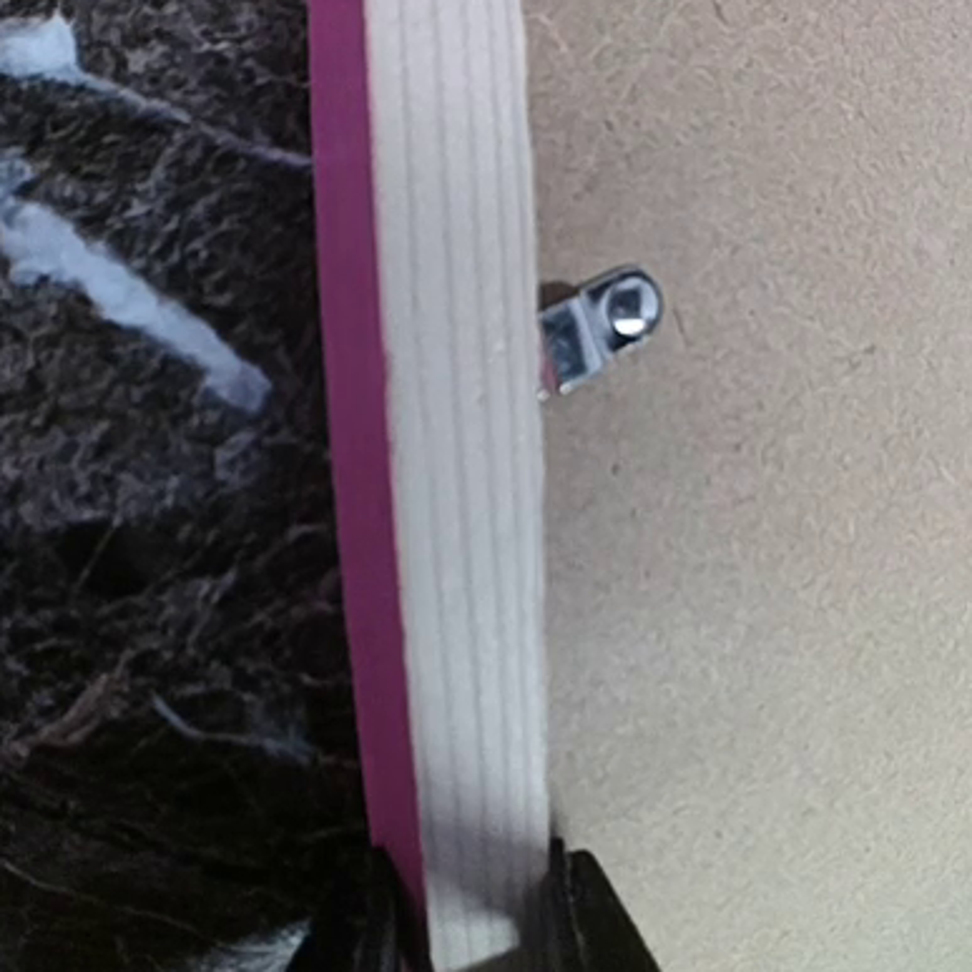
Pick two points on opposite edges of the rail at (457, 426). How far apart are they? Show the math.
True size ≈ 1.9 cm
Endpoints: (333, 432), (541, 423)
Apparent size = √((541 - 333)² + (432 - 423)²) = 208 px
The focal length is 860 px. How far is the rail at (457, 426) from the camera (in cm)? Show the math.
Depth = focal length · true size / apparent size = 860 · 1.9 / 208 = 7.9 cm
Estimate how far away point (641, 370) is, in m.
0.088
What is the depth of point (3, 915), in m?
0.081
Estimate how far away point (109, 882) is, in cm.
8.5
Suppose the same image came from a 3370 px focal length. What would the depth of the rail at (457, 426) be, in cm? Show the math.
Depth = focal length · true size / apparent size = 3370 · 1.9 / 208 = 30.8 cm
